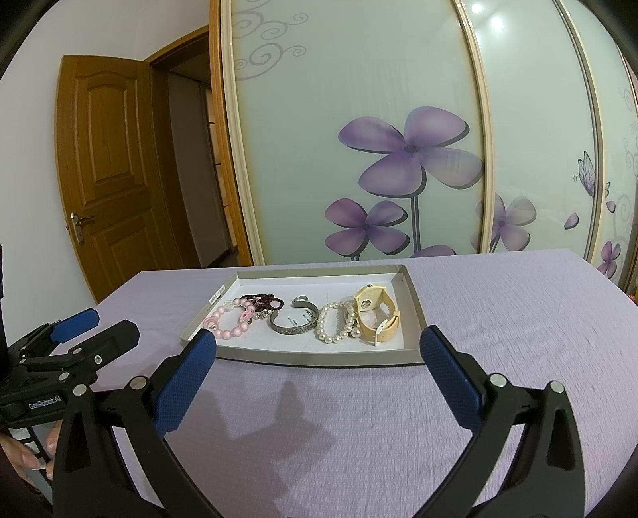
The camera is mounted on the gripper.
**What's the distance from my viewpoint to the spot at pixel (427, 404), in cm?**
approx. 18cm

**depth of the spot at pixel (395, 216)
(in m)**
approx. 0.75m

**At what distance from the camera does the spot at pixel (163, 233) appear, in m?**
approx. 1.49m

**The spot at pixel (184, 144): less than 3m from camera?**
yes

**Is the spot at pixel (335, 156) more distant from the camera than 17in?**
yes

